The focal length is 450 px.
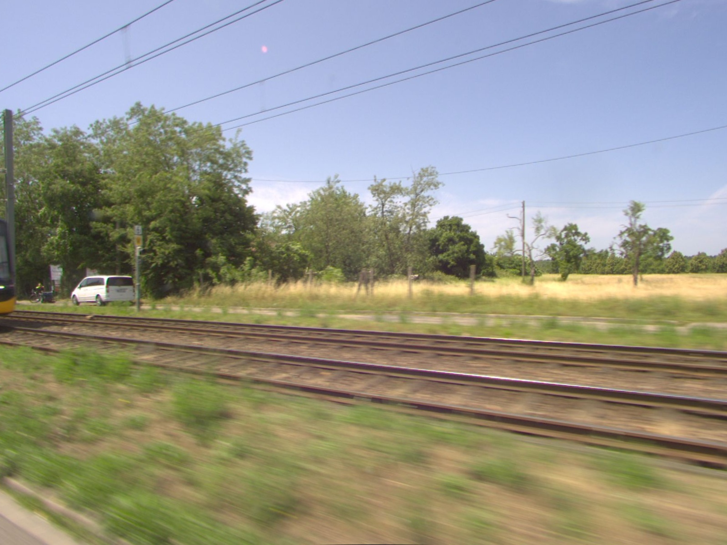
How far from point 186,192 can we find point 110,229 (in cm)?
954

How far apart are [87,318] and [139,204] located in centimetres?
1528

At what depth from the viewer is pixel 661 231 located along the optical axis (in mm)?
45573

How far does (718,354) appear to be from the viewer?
7.25 m

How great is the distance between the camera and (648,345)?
8615 millimetres

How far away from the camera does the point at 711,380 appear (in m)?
6.19

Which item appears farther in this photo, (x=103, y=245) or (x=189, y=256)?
(x=103, y=245)

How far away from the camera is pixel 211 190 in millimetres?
29916

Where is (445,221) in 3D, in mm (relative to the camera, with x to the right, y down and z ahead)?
(13368, -7868, 71867)

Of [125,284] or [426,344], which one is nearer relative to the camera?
[426,344]

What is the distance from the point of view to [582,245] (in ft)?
173

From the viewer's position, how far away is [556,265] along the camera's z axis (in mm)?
52707

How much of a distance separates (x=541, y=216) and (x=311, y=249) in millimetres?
20237

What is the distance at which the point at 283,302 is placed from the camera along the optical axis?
23.2m

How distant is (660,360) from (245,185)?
28.4 metres

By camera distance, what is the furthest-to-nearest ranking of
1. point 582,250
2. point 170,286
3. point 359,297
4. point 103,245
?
1. point 582,250
2. point 103,245
3. point 170,286
4. point 359,297

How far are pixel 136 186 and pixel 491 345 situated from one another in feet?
103

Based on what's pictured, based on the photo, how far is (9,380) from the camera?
18.8ft

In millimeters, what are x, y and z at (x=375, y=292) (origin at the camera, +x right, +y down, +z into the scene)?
(622, 957, 21628)

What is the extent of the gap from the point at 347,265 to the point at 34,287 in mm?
29387

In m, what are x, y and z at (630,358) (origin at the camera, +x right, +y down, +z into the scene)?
(4.76, 1.47, 7.82)

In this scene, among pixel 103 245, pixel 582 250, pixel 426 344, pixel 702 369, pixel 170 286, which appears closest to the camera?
pixel 702 369

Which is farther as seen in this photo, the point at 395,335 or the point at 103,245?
the point at 103,245
